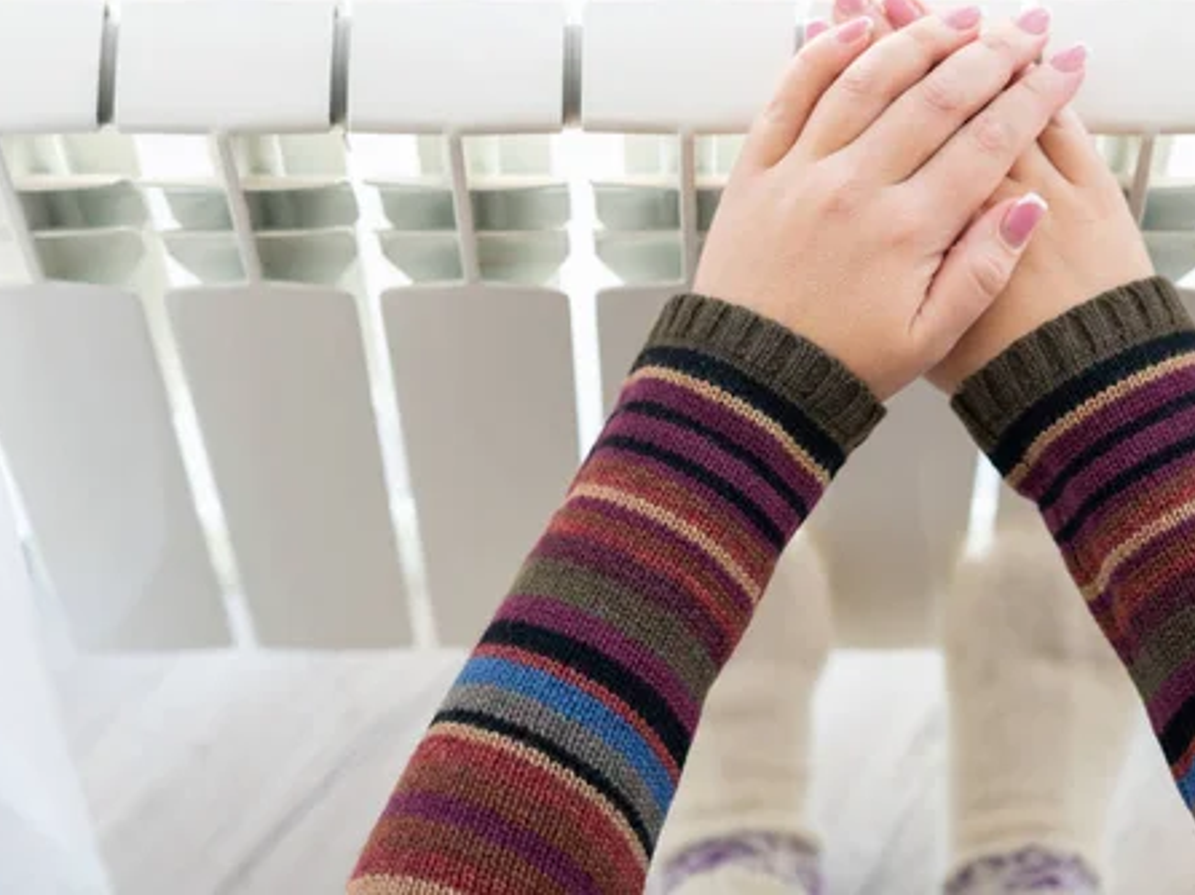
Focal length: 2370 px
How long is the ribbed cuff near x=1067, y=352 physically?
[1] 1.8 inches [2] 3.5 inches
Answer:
2
